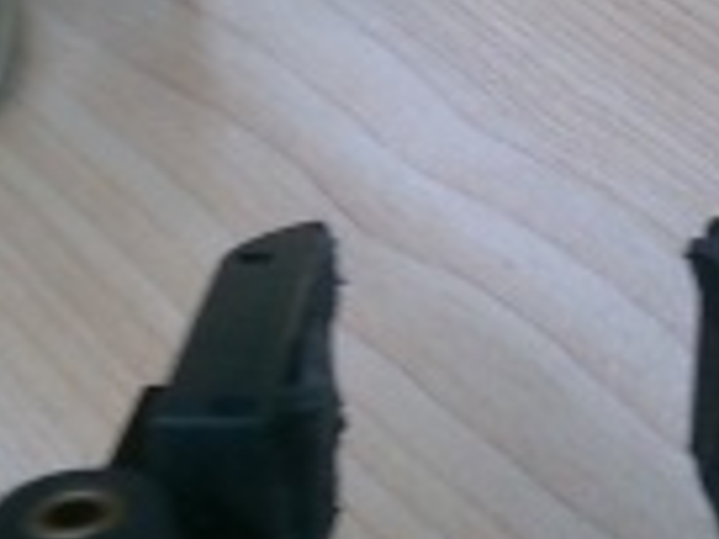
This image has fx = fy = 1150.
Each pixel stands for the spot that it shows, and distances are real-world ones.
Q1. I'd like to know the distance between the point at x=589, y=356 and the point at x=71, y=441. Tell me briefly.
A1. It's about 8.2 cm.

Q2. Depth estimate for the point at x=303, y=451, please. Tell me briefly.
A2. Estimated at 7.7 cm.

Q3. how far is it the point at x=388, y=462 to the point at x=700, y=50
Tell me briefly.
A3. Somewhere around 9.2 cm.

